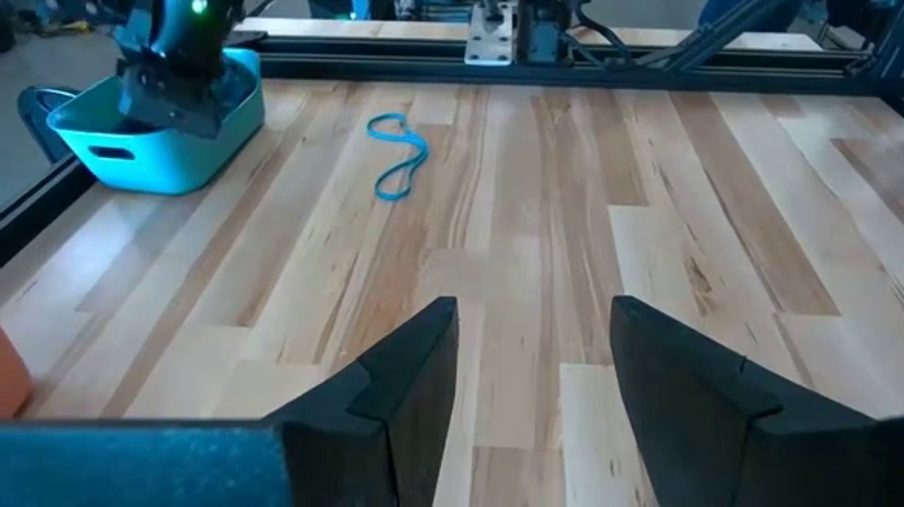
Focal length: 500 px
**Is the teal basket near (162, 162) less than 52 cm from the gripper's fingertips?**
Yes

